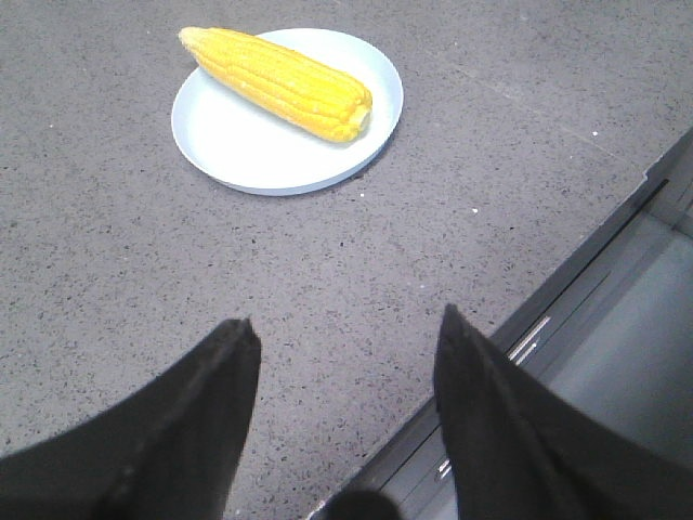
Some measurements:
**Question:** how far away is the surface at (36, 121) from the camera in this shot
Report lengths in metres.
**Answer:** Roughly 0.459 metres.

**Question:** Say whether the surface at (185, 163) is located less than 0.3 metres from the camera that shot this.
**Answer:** no

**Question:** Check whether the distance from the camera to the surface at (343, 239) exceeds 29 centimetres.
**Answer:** yes

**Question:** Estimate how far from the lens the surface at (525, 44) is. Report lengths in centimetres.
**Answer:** Roughly 46.7 centimetres from the viewpoint.

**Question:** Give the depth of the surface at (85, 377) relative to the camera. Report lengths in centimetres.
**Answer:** Around 32.0 centimetres.

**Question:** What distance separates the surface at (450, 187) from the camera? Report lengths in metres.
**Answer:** The camera is 0.382 metres from the surface at (450, 187).

